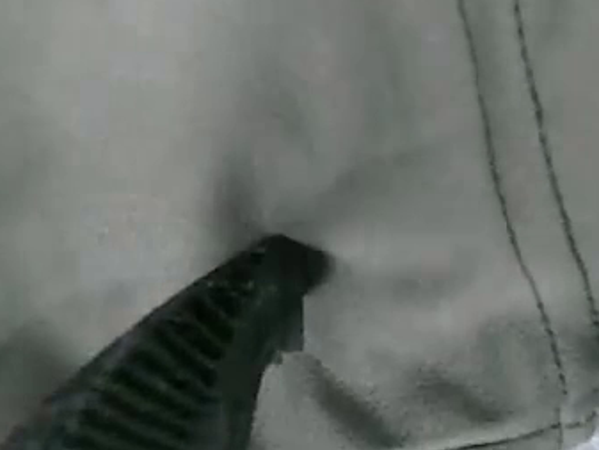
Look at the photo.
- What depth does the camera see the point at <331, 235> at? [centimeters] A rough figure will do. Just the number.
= 13
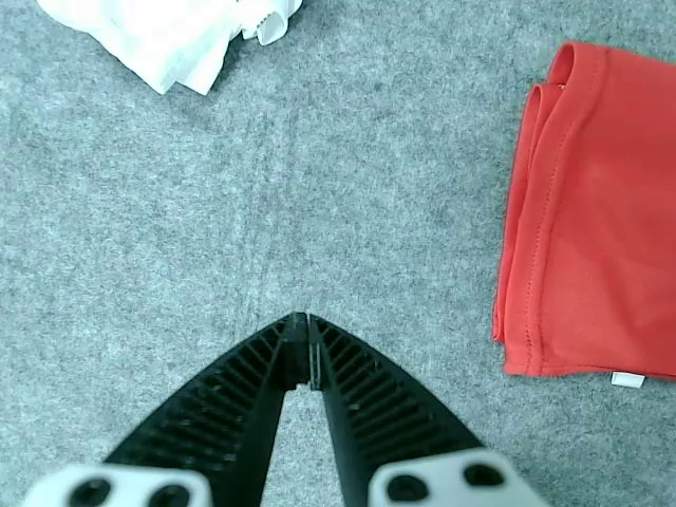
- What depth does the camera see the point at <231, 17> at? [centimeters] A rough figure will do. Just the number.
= 21
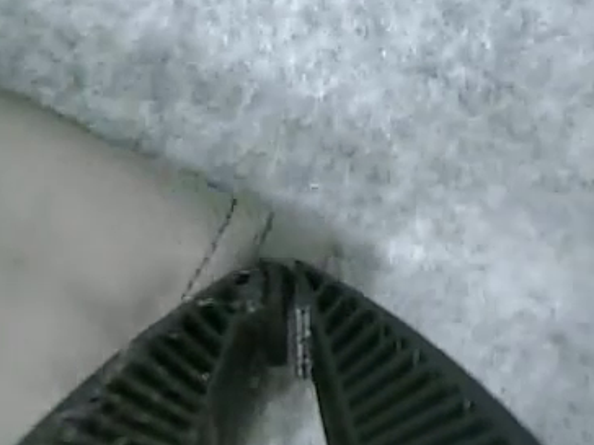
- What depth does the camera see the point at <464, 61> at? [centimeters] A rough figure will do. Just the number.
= 14
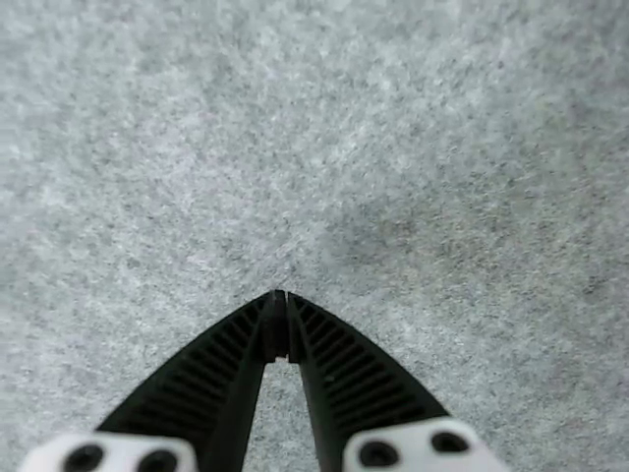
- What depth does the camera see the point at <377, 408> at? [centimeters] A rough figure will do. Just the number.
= 8
